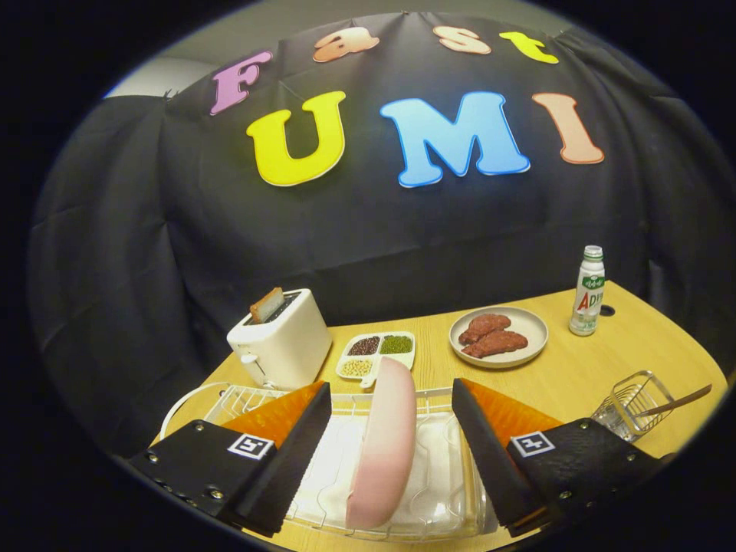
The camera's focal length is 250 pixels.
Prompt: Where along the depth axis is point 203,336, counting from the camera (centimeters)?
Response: 85.1 centimeters

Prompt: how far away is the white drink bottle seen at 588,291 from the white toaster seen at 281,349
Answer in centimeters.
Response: 55.3 centimeters

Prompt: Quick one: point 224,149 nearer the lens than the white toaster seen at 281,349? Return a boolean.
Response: false

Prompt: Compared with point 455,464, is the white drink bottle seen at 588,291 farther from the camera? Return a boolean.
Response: true

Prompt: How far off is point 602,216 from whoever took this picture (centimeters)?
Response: 48.6 centimeters

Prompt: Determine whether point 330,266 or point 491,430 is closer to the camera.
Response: point 491,430

